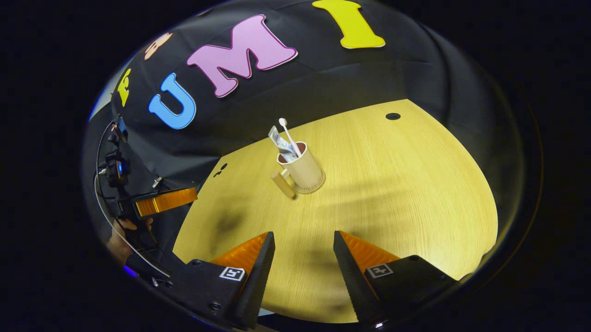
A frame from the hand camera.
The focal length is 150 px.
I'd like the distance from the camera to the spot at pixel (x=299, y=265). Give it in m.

about 0.229 metres

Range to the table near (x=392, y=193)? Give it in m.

about 0.246 metres

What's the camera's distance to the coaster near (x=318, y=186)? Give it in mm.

about 355 millimetres

